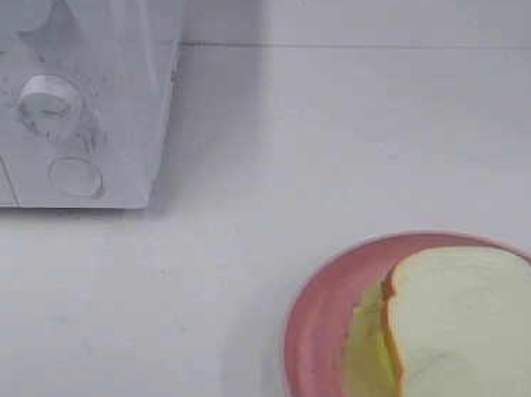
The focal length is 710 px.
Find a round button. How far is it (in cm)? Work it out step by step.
Position in the image: (73, 175)
Endpoints: (49, 177), (101, 177)
Size in pixels = 101 - 49 = 52 px
True size ≈ 3.6 cm
Distance = focal length · true size / size in pixels = 710 · 3.6 / 52 = 49.2 cm
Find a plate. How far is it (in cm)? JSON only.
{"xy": [319, 316], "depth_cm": 46.2}
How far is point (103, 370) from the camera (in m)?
0.447
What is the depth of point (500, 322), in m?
0.410
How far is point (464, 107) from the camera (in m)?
0.633
